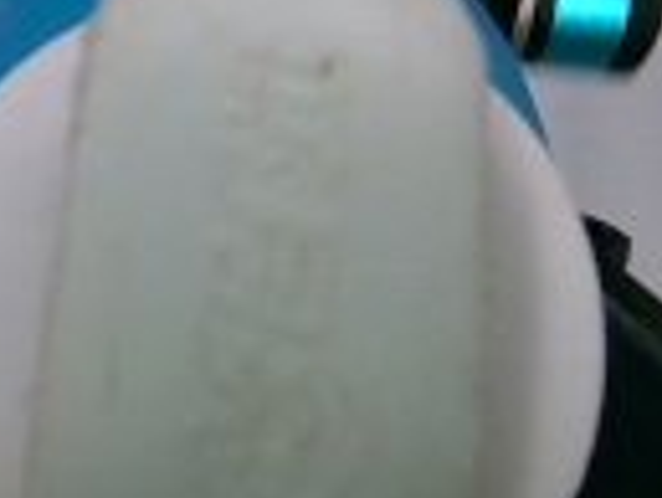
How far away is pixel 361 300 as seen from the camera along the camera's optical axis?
0.064 metres

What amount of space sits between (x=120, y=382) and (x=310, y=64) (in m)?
0.021

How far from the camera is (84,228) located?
6.1cm

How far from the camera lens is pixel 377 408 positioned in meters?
0.064

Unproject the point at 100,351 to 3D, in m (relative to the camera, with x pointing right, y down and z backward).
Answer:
(-0.013, 0.006, -0.061)

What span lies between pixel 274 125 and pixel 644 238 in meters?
0.286

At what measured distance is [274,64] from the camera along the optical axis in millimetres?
63

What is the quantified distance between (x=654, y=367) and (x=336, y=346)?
0.035m

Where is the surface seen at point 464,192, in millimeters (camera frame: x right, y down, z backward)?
(7, -3, -66)

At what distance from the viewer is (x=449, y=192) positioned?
0.215ft

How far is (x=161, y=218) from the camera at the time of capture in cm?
6.2

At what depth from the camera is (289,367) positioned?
0.063 m

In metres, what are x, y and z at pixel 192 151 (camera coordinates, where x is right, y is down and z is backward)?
(-0.008, -0.005, -0.062)

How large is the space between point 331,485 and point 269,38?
2.5 centimetres

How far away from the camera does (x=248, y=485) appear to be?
0.206 ft

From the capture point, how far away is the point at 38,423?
0.203ft
